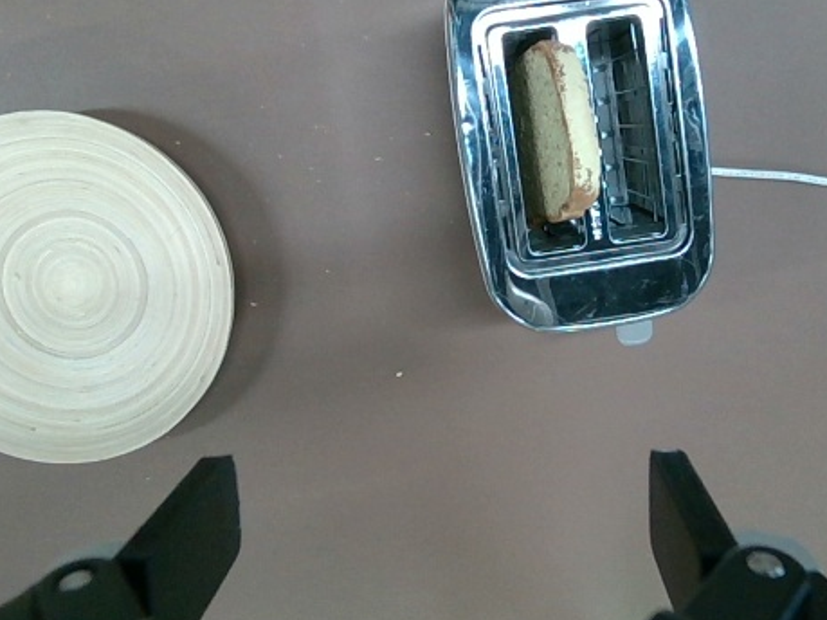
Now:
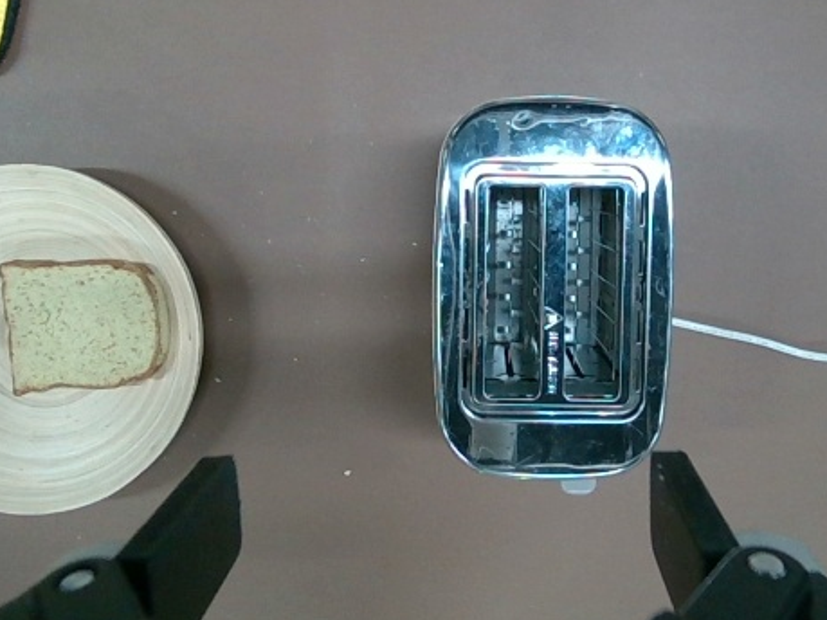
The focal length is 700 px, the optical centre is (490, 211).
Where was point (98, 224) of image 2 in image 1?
[102, 164]
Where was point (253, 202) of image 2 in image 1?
[255, 118]
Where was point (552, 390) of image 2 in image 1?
[598, 236]
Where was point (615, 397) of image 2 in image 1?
[662, 233]
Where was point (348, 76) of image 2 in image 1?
out of view
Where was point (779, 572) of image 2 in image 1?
on the gripper
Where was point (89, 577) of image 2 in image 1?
on the gripper
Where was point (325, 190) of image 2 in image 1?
[327, 93]
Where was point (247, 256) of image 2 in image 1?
[260, 175]
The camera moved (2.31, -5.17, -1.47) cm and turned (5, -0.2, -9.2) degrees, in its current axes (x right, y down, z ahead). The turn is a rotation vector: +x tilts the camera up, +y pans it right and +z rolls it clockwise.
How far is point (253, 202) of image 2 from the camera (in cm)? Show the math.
Same point in image 1: (255, 118)
Lens distortion: small
With the camera's turn undone = (255, 118) rotated by (-5, 0.2, 9.2) degrees = (273, 144)
Parallax in y = 144 - 202 = -58 px
Pixels from centre = 144 - 211 = -67 px
Depth = (focal length · move down - pixels from centre · move ahead) / parallax = (700 · (-5.17) - (-67) · (-1.47)) / (-58) = (-3619 - 98.49) / (-58) = -3717.49 / (-58) = 64.1 cm
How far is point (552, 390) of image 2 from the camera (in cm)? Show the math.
Same point in image 1: (598, 236)
Lens distortion: small
With the camera's turn undone = (598, 236) rotated by (-5, 0.2, 9.2) degrees = (591, 315)
Parallax in y = 315 - 390 = -75 px
Pixels from centre = 315 - 211 = 104 px
Depth = (focal length · move down - pixels from centre · move ahead) / parallax = (700 · (-5.17) - 104 · (-1.47)) / (-75) = (-3619 - (-152.88)) / (-75) = -3466.12 / (-75) = 46.2 cm
